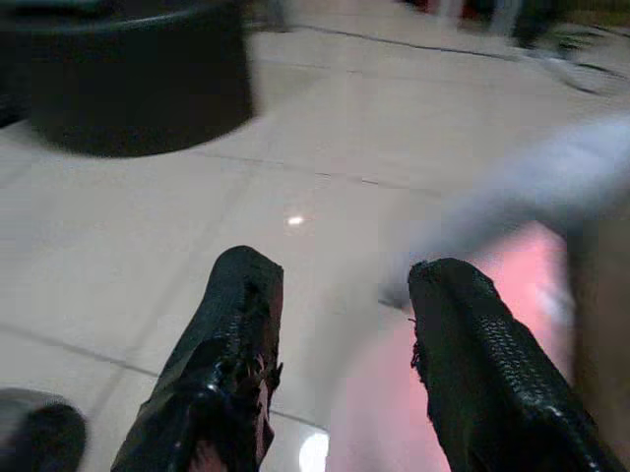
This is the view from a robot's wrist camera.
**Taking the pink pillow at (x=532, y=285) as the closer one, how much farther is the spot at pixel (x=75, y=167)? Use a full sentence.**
The difference in camera distance, the spot at pixel (x=75, y=167) minus the pink pillow at (x=532, y=285), is 761 mm.

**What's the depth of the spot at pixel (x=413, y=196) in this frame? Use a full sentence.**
Along the camera's viewing axis, the spot at pixel (x=413, y=196) is 927 mm out.

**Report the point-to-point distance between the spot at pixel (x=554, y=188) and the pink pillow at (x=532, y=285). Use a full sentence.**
The 3D distance between the spot at pixel (x=554, y=188) and the pink pillow at (x=532, y=285) comes to 153 mm.

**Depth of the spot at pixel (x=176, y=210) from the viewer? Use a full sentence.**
The distance between the lens and the spot at pixel (x=176, y=210) is 926 mm.

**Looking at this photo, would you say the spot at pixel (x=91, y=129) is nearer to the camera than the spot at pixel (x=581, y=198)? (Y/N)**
N

